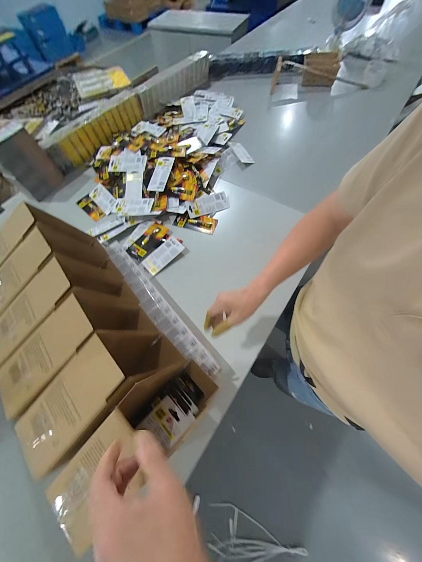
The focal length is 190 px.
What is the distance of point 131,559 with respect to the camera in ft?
0.50

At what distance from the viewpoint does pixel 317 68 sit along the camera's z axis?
1.00 metres

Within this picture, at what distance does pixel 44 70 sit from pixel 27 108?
1.205 ft

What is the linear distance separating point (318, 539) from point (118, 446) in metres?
1.39

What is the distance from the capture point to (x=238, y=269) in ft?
2.36

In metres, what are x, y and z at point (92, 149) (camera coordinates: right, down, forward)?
(-0.536, -0.597, 0.881)

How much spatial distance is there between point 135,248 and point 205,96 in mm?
978

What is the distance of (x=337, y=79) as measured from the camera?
93.8 centimetres

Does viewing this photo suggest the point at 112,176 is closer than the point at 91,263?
No

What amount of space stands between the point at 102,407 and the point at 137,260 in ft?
1.46

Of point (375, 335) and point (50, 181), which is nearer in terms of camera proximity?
point (375, 335)

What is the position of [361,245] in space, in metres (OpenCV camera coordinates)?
(0.188, -0.044, 0.243)

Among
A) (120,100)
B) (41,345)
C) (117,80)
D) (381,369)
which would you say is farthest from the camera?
(117,80)

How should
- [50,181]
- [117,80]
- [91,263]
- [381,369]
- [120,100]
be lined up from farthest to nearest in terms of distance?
[117,80], [120,100], [50,181], [91,263], [381,369]

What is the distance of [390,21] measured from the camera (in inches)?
37.54

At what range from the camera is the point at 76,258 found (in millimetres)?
435

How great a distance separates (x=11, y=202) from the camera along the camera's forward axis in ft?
2.61

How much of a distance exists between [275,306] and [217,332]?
22.2 centimetres

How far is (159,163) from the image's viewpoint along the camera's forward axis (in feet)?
2.43

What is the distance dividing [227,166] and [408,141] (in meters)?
0.73

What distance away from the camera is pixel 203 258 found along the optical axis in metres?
0.68

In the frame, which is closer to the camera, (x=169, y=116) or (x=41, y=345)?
(x=41, y=345)

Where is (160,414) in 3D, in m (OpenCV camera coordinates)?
(-0.096, 0.255, 0.369)
